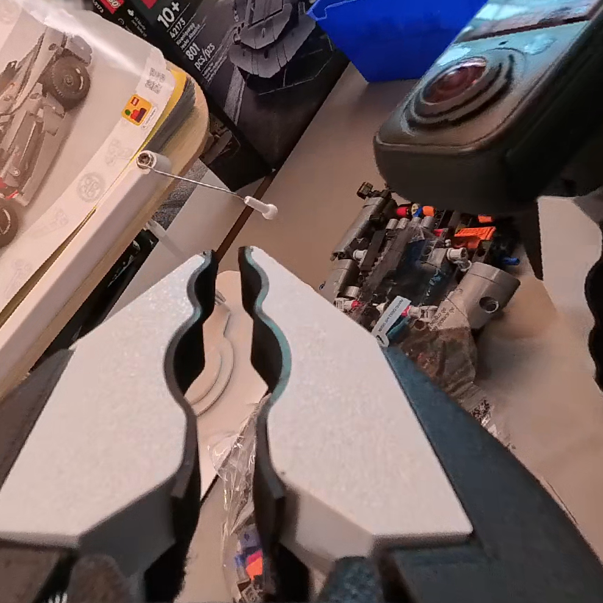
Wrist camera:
further back: pixel [570, 502] or pixel [440, 182]	Pixel [570, 502].
distance camera to pixel [144, 281]	24.6 in.
distance from pixel [534, 174] to pixel [205, 458]	12.7 in.
camera depth of pixel [207, 370]	16.6 in.
pixel [205, 458] distance from viewpoint	14.7 in.
pixel [534, 174] z-depth	4.7 in.
depth reading for pixel [153, 78]	12.0 in.
